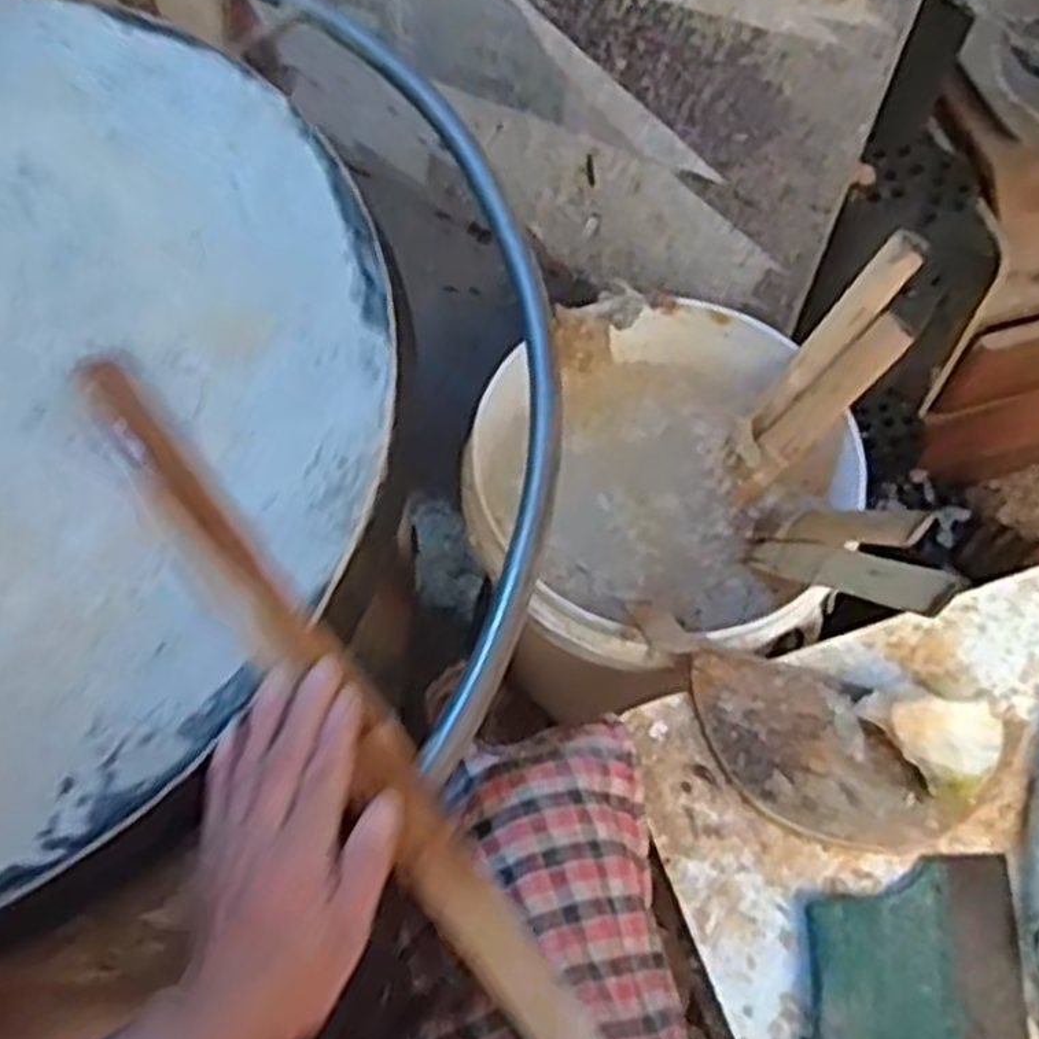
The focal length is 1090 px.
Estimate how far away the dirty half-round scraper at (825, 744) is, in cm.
67.5
